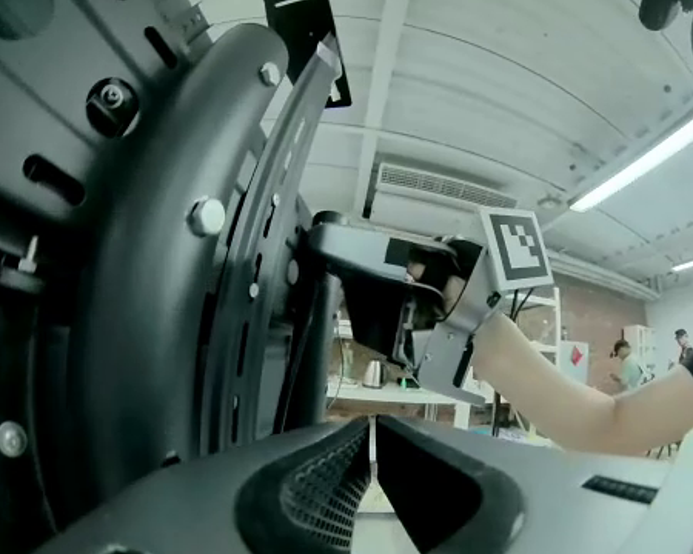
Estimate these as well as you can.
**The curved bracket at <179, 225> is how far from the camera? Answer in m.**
0.079 m.

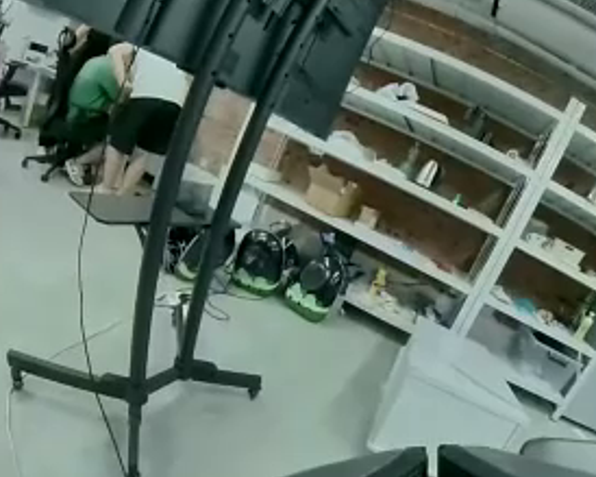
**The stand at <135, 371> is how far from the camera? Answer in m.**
0.960 m.

